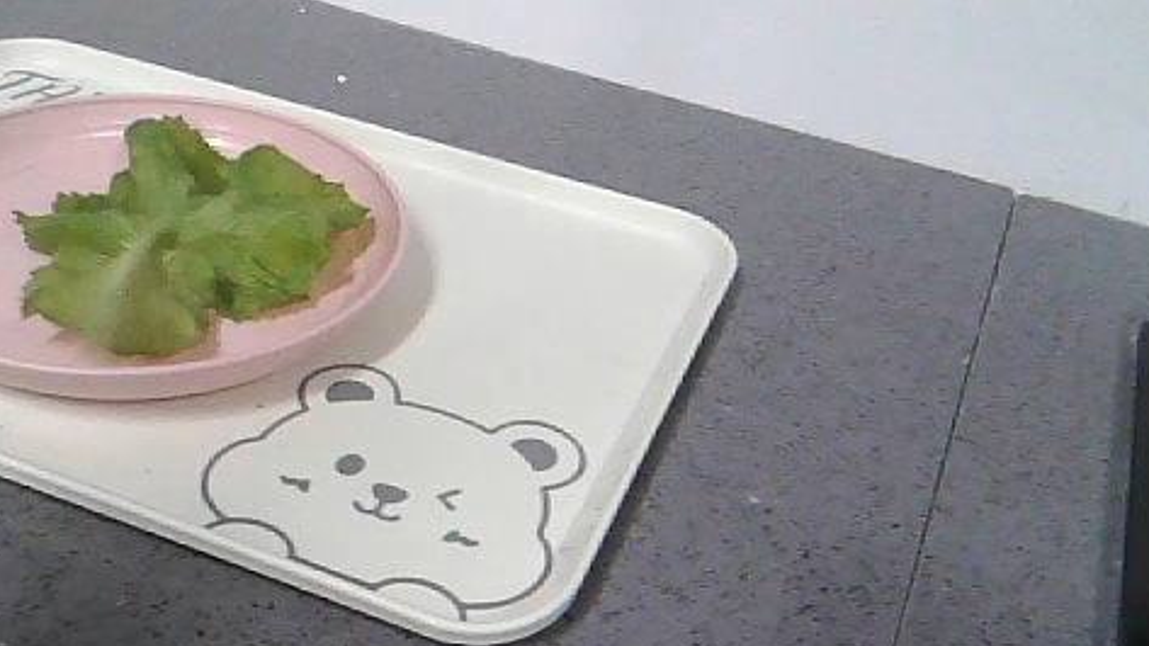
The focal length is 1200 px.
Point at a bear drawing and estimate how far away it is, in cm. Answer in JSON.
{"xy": [392, 491], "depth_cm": 38.8}
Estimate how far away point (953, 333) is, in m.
0.503
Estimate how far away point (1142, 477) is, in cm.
43.5
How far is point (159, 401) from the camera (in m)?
0.408
